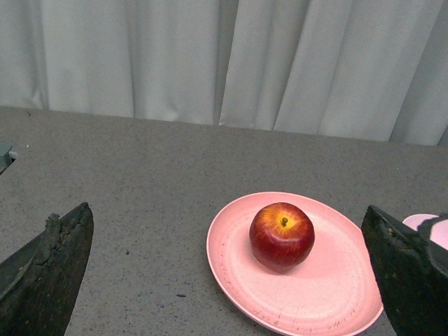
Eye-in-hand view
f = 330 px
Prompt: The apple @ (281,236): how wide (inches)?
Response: Roughly 3.0 in.

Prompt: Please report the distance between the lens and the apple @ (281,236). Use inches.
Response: Roughly 15.1 in.

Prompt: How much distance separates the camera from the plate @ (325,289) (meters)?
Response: Roughly 0.401 m.

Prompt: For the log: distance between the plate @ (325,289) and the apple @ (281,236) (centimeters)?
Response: Roughly 9.4 cm.

